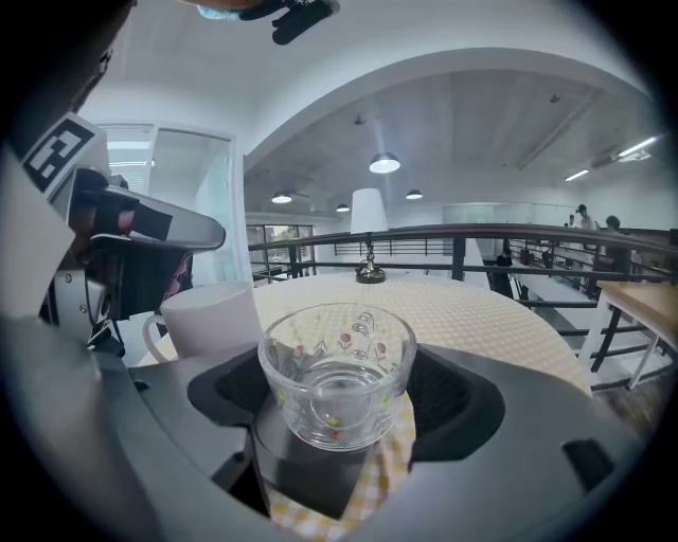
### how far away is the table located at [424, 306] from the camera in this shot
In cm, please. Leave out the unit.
38.7

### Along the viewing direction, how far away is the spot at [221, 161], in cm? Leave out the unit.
137.1

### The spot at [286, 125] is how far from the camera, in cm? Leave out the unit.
115.6

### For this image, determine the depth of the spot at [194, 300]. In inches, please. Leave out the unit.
3.8

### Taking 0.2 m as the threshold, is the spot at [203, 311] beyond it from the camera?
no

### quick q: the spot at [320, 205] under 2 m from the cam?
no

